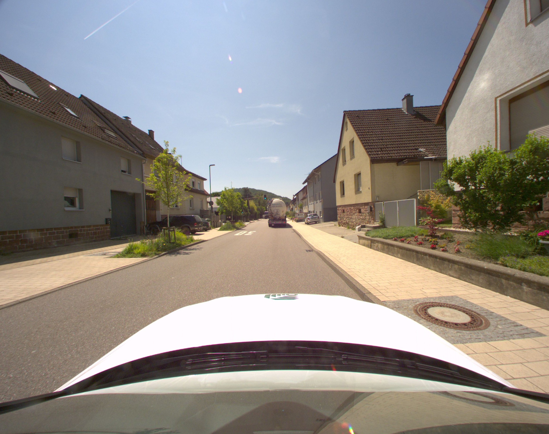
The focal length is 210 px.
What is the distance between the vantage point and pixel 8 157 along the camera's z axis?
29.8 ft

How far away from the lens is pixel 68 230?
11700mm

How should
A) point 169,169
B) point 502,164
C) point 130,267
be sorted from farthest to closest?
point 169,169 > point 130,267 > point 502,164

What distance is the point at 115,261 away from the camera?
25.1 ft

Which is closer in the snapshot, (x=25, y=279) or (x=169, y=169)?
(x=25, y=279)

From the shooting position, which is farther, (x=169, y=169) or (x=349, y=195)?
(x=349, y=195)

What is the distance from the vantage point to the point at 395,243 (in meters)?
6.16

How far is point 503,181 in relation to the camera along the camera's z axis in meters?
4.12

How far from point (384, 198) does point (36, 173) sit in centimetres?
1898

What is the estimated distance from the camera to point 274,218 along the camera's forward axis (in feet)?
89.7

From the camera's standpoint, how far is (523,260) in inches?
130

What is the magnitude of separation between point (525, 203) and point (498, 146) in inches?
64.2

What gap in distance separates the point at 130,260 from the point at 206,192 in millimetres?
27657

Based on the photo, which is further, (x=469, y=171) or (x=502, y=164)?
(x=469, y=171)

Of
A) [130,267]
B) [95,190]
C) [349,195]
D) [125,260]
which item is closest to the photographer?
[130,267]

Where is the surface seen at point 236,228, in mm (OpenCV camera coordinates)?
(-4989, 1483, 24300)

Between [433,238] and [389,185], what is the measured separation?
26.7ft

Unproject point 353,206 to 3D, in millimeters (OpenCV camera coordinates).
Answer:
(5992, -752, 16381)

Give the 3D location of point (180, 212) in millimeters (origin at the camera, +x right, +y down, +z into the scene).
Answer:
(-11988, -431, 25254)

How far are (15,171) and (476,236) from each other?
55.5 ft

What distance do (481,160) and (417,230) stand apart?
301cm

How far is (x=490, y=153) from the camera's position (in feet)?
16.6

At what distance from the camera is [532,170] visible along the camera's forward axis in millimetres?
3886
